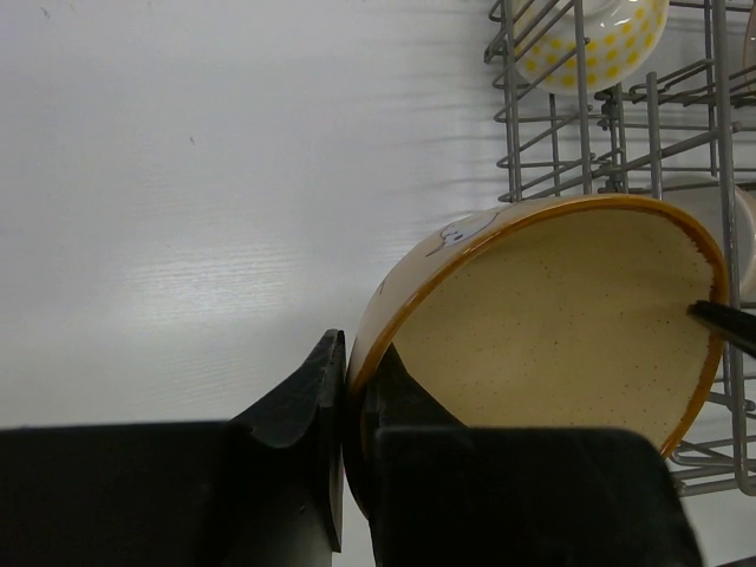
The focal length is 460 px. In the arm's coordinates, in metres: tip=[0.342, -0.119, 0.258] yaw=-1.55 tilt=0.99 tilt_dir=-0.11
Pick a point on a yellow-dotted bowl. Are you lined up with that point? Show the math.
Yellow-dotted bowl: at (623, 28)
Spot straight below the gripper: (318, 335)
Offset right in the image ≈ 0.210 m
Offset up in the image ≈ 0.221 m
Image right, in the arm's axes = (cos(yaw), sin(yaw)) = (cos(-1.55), sin(-1.55)) = (0.021, -1.000)
Image up, in the arm's axes = (-sin(yaw), cos(yaw)) = (1.000, 0.021)
Move = offset right × image right + offset up × image up = 0.210 × (0.021, -1.000) + 0.221 × (1.000, 0.021) = (0.225, -0.205) m
New position = tip + move = (0.342, -0.119) + (0.225, -0.205) = (0.567, -0.324) m
Distance to move = √(0.225² + (-0.205)²) = 0.304 m
Lined up (within 0.02 m)? 0.304 ≥ 0.02, so no
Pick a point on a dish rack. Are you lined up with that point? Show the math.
Dish rack: at (702, 89)
Spot straight below the gripper: (318, 335)
Offset right in the image ≈ 0.335 m
Offset up in the image ≈ 0.219 m
Image right, in the arm's axes = (cos(yaw), sin(yaw)) = (cos(-1.55), sin(-1.55)) = (0.021, -1.000)
Image up, in the arm's axes = (-sin(yaw), cos(yaw)) = (1.000, 0.021)
Move = offset right × image right + offset up × image up = 0.335 × (0.021, -1.000) + 0.219 × (1.000, 0.021) = (0.226, -0.330) m
New position = tip + move = (0.342, -0.119) + (0.226, -0.330) = (0.568, -0.449) m
Distance to move = √(0.226² + (-0.330)²) = 0.400 m
Lined up (within 0.02 m)? 0.400 ≥ 0.02, so no
